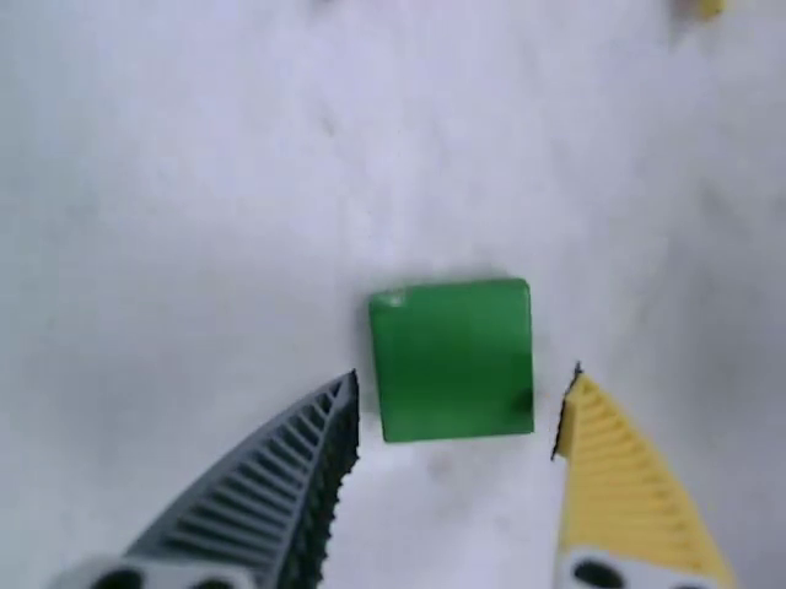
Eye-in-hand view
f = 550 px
the green square at x=452, y=358 z distance from camera = 12 cm
width of the green square at x=452, y=358 = 4 cm
